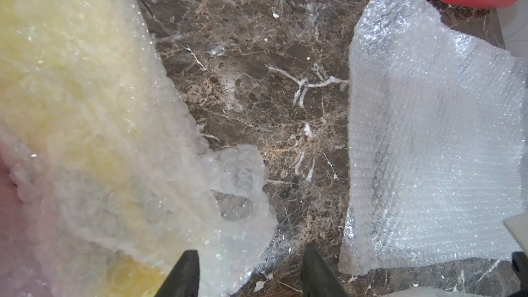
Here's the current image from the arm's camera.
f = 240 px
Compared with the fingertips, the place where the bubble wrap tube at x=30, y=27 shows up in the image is higher.
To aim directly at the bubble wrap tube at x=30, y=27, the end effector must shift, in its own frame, up.
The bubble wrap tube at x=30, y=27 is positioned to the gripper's left.
